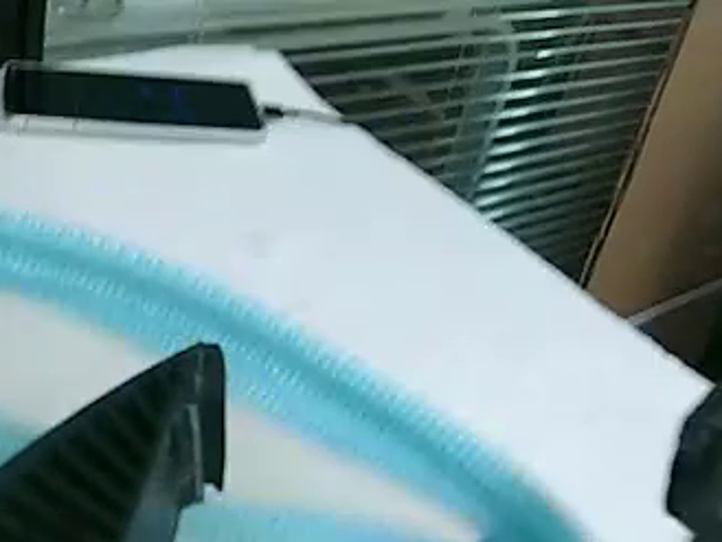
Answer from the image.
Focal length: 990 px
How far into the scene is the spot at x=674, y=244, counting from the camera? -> Close to 1366mm.
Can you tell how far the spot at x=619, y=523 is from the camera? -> Roughly 429mm.
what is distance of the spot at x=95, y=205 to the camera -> Depth: 533mm.
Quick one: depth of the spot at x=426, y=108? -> Its depth is about 988mm.
